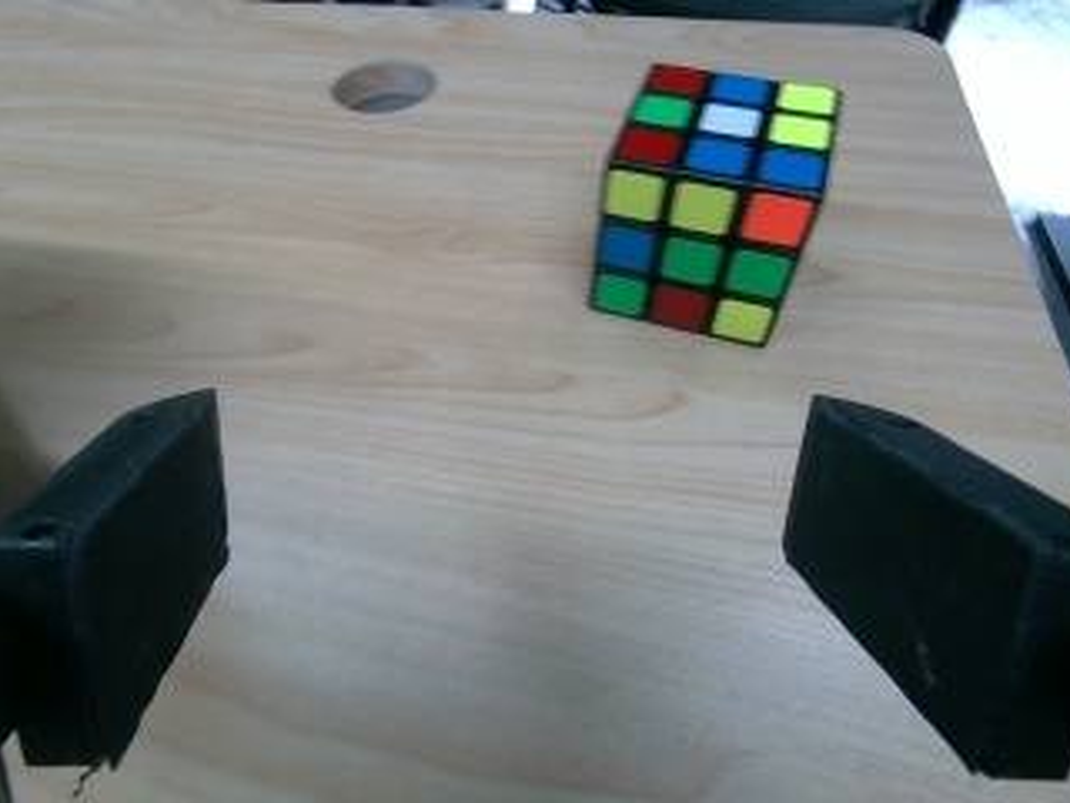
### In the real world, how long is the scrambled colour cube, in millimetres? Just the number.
76

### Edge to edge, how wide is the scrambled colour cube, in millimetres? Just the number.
53

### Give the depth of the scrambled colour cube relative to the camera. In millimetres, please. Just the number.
190

